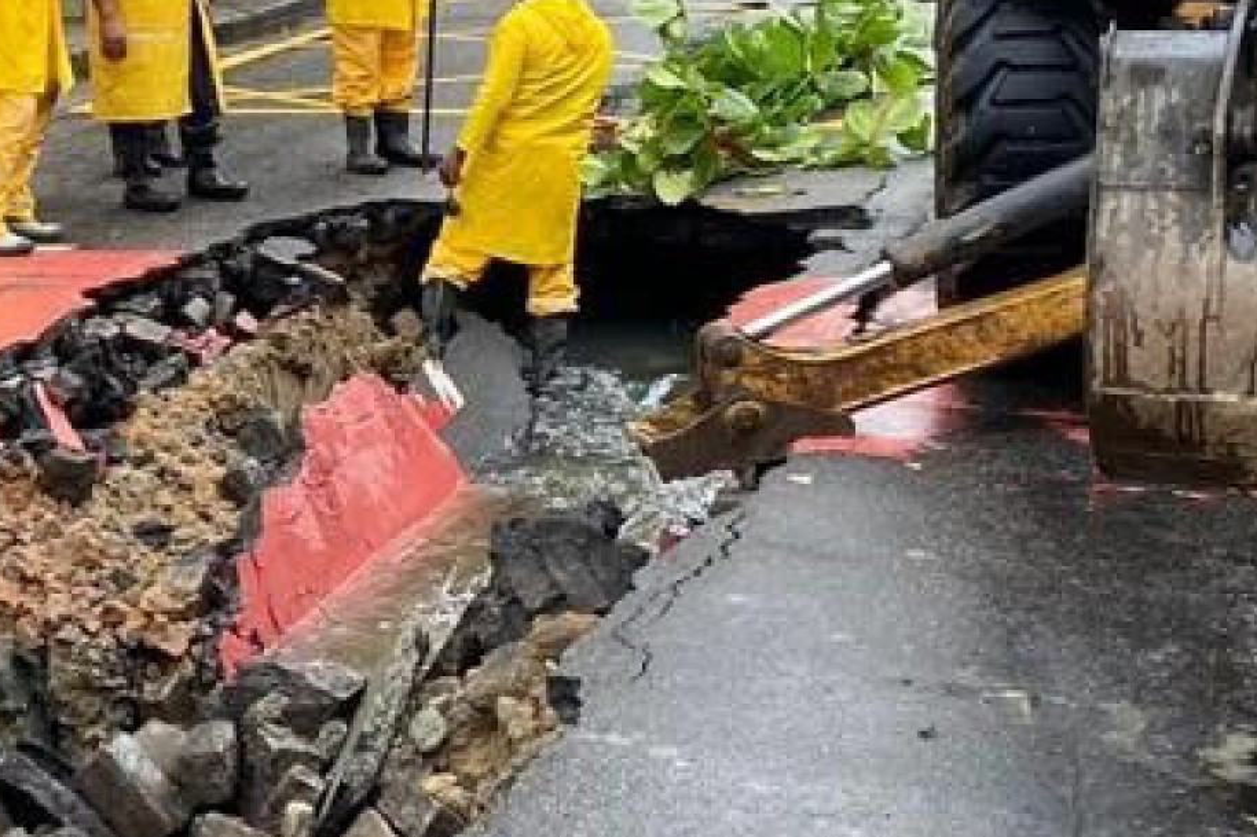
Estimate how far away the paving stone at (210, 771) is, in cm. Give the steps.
Edge pixels: (206, 718), (206, 812)
Physical size ≈ 19.0 cm
Size in pixels = 812 − 718 = 94 px
Focal length ≈ 2460 px
Depth = focal length × physical size ÷ size in pixels = 2460 × 19.0 ÷ 94 = 497.2 cm
